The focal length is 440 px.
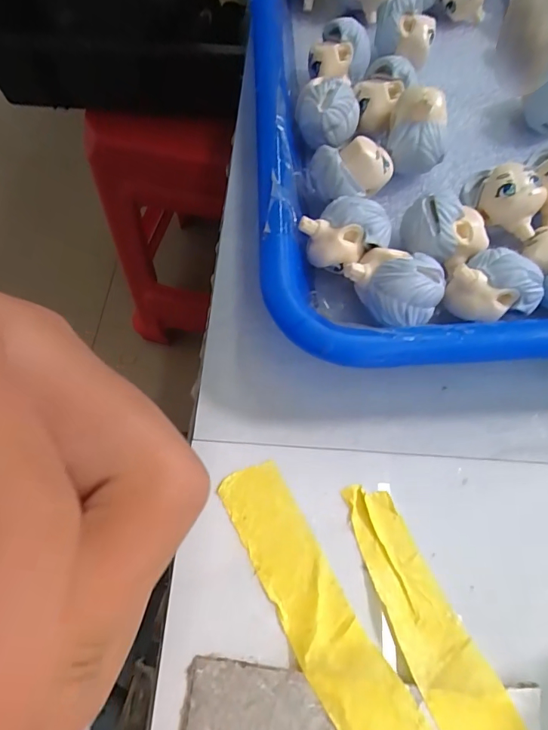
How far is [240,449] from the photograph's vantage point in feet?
0.464

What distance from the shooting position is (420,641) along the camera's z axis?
0.390ft

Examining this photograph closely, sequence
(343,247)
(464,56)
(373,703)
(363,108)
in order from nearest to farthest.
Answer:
(373,703) < (343,247) < (363,108) < (464,56)

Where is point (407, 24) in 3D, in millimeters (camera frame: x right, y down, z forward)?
(55, -141, 181)

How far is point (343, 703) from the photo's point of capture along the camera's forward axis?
0.112 m

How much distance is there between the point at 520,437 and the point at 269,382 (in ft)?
0.275

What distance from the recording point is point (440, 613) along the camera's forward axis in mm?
123

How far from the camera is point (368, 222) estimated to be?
136mm

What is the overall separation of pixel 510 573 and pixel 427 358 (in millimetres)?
68

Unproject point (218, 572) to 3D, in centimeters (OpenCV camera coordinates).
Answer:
(-1.6, 6.1, 12.9)

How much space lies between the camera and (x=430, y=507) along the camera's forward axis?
135mm

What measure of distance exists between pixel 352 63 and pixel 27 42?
0.577 m

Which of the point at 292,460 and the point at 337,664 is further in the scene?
the point at 292,460

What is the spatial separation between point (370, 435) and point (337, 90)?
0.403 feet

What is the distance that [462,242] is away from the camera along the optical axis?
140mm

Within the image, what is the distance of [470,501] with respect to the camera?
136 mm

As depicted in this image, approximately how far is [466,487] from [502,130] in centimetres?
15.0

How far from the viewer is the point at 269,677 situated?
0.378ft

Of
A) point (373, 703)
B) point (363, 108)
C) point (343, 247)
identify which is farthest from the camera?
point (363, 108)

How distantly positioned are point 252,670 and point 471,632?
61 mm

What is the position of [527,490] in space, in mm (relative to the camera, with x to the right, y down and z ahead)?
(79, 39, 137)

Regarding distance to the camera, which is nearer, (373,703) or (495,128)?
(373,703)

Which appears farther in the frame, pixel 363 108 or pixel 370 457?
pixel 363 108
